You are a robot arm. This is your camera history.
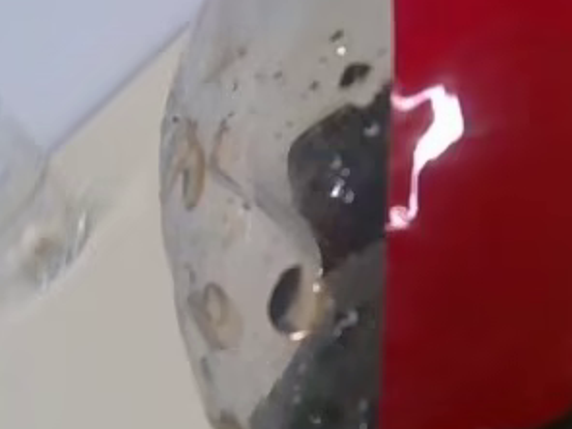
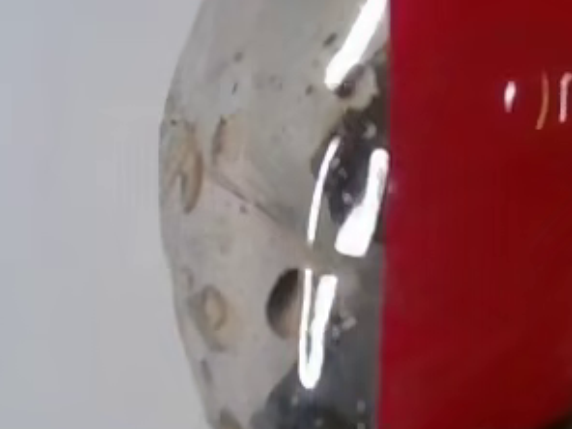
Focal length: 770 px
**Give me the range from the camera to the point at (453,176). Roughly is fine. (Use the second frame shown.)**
about 63mm

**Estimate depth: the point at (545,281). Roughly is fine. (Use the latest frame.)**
about 62mm

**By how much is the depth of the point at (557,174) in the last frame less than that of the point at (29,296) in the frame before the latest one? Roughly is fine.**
357mm

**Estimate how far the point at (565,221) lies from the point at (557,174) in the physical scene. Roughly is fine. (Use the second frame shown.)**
about 4mm

